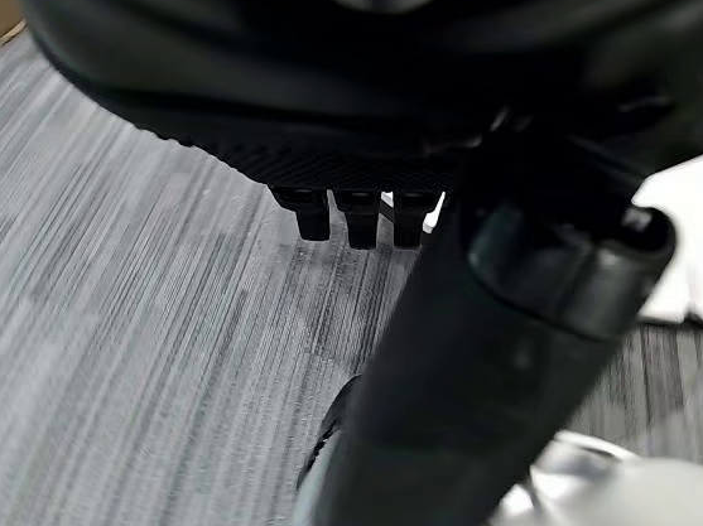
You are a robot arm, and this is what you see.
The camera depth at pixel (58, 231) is 72.5 centimetres.
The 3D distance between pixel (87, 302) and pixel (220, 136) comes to 71.9 centimetres.
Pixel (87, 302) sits 65.6 centimetres from the camera.
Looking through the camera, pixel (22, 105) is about 87.6 centimetres away.
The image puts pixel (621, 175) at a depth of 4.9 centimetres.
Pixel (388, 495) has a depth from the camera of 7.1 centimetres.
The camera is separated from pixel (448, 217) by 5.9 centimetres.
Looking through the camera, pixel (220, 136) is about 6.2 centimetres away.
